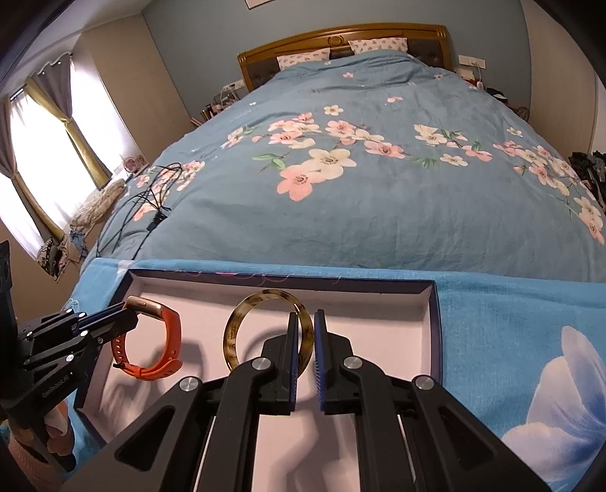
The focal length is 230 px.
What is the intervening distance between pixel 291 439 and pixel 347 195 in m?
0.31

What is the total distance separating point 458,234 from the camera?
0.831 feet

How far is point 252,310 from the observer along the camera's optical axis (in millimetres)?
173

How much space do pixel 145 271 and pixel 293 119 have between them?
0.56 m

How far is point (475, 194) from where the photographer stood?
283mm

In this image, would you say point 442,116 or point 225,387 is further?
point 442,116

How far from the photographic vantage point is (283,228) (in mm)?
339

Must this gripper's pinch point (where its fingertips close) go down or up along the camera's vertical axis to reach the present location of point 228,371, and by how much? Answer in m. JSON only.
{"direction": "down", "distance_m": 0.042}

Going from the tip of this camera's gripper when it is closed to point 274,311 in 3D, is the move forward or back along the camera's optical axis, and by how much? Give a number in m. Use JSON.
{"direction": "forward", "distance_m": 0.039}

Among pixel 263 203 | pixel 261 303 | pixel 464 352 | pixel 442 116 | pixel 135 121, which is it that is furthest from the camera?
pixel 135 121

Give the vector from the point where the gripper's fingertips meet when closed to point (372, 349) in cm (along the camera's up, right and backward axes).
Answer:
(-1.8, 4.2, -0.4)

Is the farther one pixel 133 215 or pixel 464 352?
pixel 133 215

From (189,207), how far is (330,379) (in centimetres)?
44.9

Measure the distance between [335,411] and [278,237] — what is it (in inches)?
11.51

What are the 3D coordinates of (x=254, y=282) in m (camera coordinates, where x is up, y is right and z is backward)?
(-0.014, -0.036, -0.163)

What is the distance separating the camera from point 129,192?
77.6cm

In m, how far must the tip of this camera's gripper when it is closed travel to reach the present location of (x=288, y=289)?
0.04

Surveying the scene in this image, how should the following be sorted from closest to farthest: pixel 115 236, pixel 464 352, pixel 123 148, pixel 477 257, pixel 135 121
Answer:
pixel 464 352 → pixel 477 257 → pixel 115 236 → pixel 135 121 → pixel 123 148

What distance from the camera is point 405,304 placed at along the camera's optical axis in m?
0.14

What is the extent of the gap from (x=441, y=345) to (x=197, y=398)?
0.11m

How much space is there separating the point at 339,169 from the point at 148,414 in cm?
38.9

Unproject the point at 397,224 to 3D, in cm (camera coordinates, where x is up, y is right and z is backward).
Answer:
(4.9, 12.2, -28.5)

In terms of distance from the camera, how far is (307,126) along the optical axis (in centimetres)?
51.5

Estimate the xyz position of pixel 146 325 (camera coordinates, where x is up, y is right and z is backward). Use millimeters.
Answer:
(-65, -163, -195)

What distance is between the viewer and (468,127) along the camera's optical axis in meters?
0.46

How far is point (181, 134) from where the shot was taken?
210.9cm
